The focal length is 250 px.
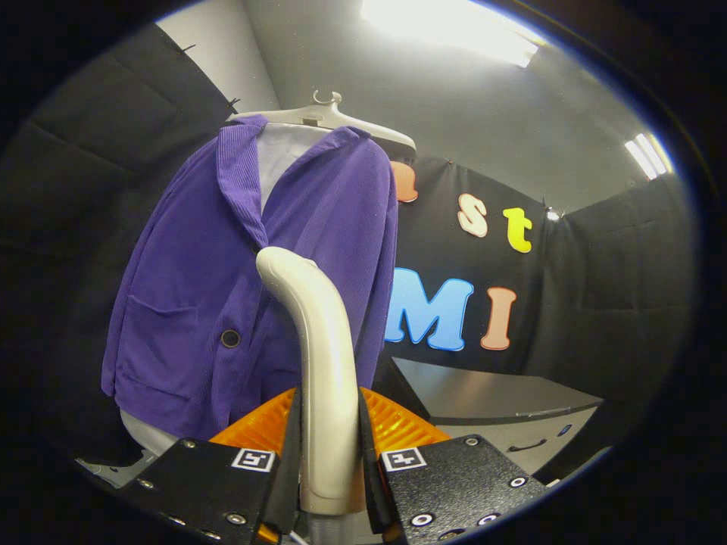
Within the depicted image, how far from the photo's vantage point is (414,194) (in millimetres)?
999

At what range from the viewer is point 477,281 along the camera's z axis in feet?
3.049

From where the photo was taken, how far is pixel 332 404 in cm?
10.4

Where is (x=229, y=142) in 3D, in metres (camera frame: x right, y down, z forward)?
(-0.182, -0.219, 0.272)

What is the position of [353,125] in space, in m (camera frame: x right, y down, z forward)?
(-0.008, -0.319, 0.391)

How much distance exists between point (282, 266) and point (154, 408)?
302mm

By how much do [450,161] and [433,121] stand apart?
144.7cm

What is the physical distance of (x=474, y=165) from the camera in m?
2.101

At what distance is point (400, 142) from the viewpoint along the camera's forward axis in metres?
0.397

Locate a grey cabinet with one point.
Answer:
[496, 402]

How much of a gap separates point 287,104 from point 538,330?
312.2cm

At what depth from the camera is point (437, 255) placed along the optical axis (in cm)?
93.6

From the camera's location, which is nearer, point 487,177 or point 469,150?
point 487,177

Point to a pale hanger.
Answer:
(322, 118)

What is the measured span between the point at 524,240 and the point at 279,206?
115.7 cm

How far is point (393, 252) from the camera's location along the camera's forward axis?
0.344m

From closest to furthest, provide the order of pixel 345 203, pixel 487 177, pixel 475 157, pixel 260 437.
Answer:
pixel 260 437 < pixel 345 203 < pixel 487 177 < pixel 475 157

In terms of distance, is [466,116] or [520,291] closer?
[520,291]

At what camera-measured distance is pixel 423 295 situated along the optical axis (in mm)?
883
